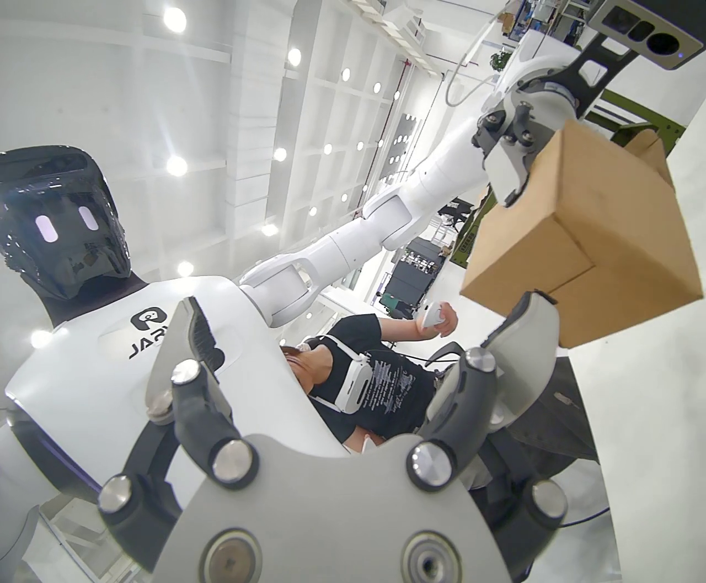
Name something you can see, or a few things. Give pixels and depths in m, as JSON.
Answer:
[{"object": "carton", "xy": [584, 232], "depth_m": 0.104}]

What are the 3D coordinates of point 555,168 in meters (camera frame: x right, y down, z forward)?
(0.104, -0.056, 0.119)

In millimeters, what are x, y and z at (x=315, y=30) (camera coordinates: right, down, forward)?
(-356, -3959, 3890)

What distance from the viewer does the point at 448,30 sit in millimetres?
4697

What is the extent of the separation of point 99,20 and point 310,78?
2903mm

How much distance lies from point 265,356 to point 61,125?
3.678m

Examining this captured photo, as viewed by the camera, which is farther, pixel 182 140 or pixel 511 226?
pixel 182 140

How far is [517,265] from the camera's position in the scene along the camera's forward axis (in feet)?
0.436

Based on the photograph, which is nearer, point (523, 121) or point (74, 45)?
point (523, 121)

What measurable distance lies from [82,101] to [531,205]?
12.833ft

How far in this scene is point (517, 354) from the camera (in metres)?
0.077

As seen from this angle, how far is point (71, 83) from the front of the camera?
2.281 meters

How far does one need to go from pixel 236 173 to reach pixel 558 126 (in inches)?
174.26

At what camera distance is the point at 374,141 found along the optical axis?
21.380 ft

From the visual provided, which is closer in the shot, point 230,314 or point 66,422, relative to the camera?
point 66,422

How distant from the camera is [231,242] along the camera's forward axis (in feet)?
14.654

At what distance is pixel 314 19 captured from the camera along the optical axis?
3.816m

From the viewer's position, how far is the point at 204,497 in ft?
0.175
